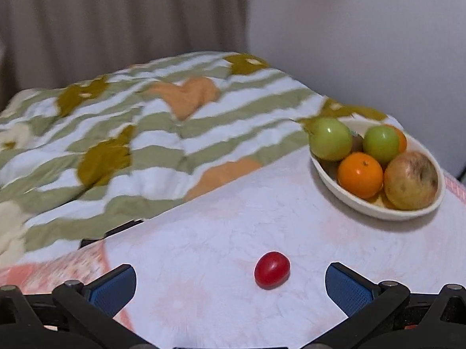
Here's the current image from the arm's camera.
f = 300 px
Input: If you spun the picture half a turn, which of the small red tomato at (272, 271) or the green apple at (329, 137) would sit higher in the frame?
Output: The small red tomato
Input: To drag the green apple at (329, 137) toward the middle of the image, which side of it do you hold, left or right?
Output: Left
